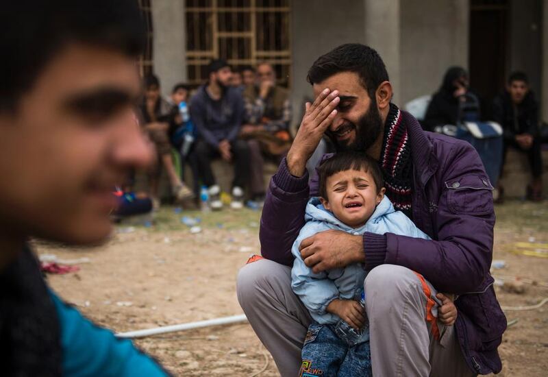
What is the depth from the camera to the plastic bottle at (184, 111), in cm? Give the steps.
Opposite edges: (181, 101), (185, 122)
Actual span across the line of sight ≈ 29.3 cm
Apparent span = √((185 − 181)² + (122 − 101)²) = 21 px
Focal length ≈ 730 px
Distance = focal length × actual span ÷ apparent span = 730 × 29.3 ÷ 21 = 1018.5 cm
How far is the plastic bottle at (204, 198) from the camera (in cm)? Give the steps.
Opposite edges: (203, 186), (205, 211)
Actual span across the line of sight ≈ 33.1 cm
Apparent span = √((205 − 203)² + (211 − 186)²) = 25 px
Distance = focal length × actual span ÷ apparent span = 730 × 33.1 ÷ 25 = 966.5 cm
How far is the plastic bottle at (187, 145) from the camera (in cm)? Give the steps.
Opposite edges: (190, 133), (184, 156)
Actual span across the line of sight ≈ 32.3 cm
Apparent span = √((190 − 184)² + (156 − 133)²) = 24 px
Distance = focal length × actual span ÷ apparent span = 730 × 32.3 ÷ 24 = 982.5 cm
